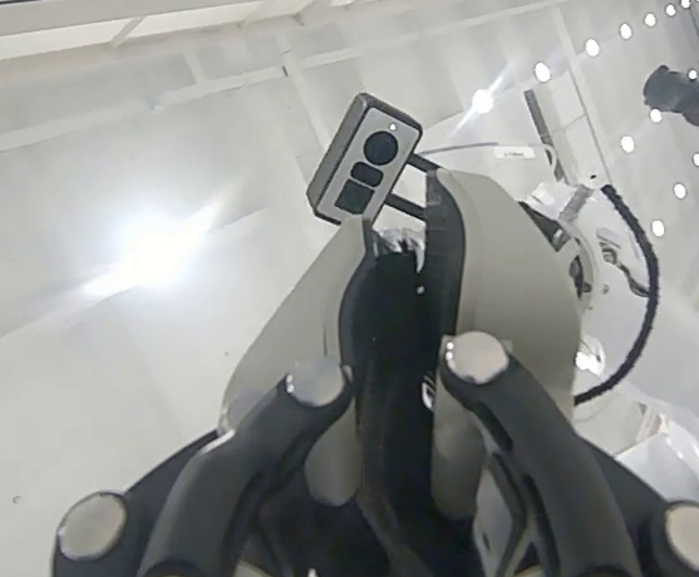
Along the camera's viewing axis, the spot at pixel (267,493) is 80mm out.
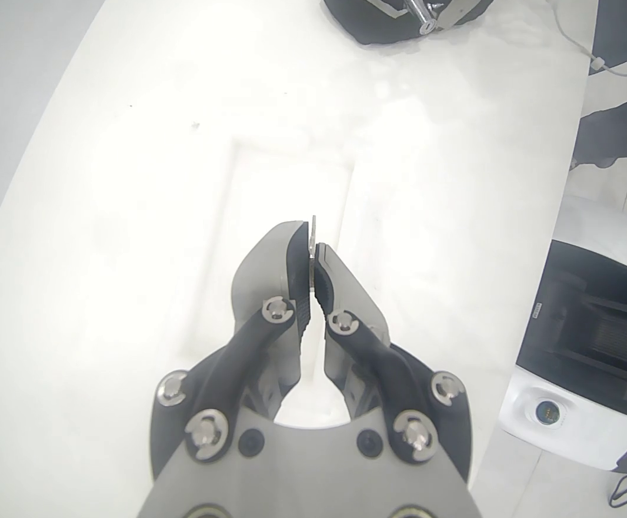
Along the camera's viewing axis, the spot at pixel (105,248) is 296mm out.
